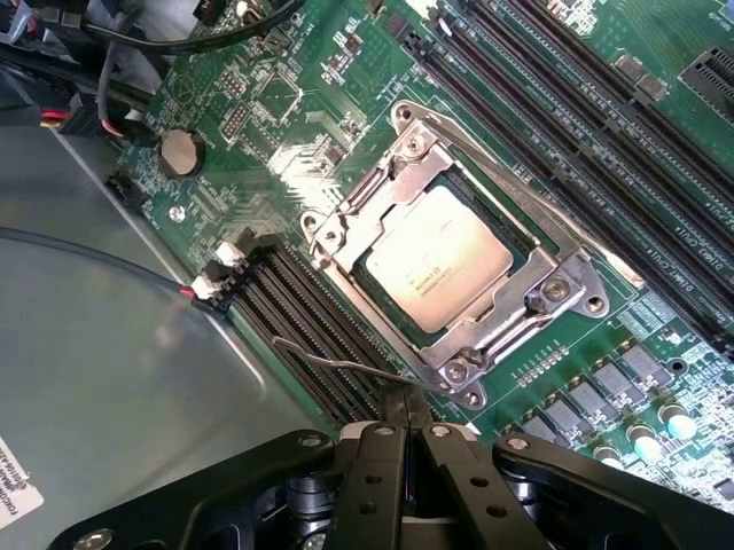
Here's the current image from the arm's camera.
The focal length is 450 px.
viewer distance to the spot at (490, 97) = 151 millimetres.
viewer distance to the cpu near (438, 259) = 161 millimetres.
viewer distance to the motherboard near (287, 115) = 182 millimetres.
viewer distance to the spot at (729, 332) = 135 millimetres.
